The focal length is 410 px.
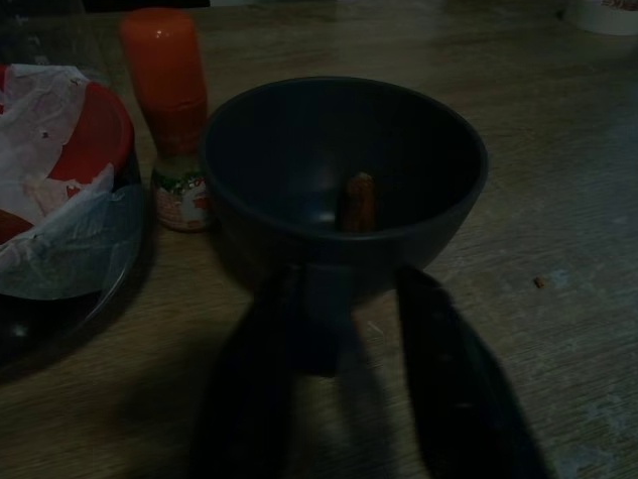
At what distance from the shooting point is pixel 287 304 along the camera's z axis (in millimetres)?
92

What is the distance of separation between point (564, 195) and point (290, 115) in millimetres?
163

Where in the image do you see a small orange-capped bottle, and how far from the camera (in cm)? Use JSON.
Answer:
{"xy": [169, 109], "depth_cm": 16.8}

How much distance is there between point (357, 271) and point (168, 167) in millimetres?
113

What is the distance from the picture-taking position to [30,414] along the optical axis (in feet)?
0.464

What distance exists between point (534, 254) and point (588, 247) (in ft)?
0.097

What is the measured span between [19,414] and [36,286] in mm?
60

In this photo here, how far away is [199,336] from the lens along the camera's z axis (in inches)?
6.44

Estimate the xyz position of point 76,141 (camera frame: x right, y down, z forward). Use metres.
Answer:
(-0.108, -0.043, 0.182)

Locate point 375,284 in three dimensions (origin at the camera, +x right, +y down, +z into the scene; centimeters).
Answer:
(1.7, 1.4, 12.4)

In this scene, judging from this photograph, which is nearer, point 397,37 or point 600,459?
point 600,459

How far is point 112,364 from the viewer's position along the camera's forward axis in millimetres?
154

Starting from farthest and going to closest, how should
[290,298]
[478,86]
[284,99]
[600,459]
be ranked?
[478,86] → [284,99] → [600,459] → [290,298]

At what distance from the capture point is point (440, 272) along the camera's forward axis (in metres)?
0.188

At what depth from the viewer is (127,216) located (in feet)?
0.457

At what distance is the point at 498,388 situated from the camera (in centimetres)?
7.0

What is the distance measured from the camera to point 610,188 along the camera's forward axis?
23.7cm

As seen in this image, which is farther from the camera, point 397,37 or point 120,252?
point 397,37
